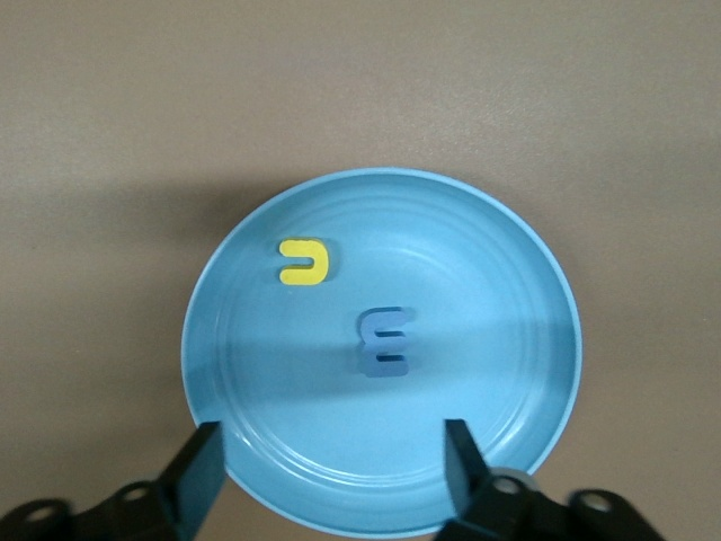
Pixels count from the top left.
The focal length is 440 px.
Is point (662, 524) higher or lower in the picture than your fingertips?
lower
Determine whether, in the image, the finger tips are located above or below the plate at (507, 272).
below
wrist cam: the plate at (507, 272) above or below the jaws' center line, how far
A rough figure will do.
up 2 in
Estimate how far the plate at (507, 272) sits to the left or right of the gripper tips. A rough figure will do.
right 3 in
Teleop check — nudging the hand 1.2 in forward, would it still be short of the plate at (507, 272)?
yes
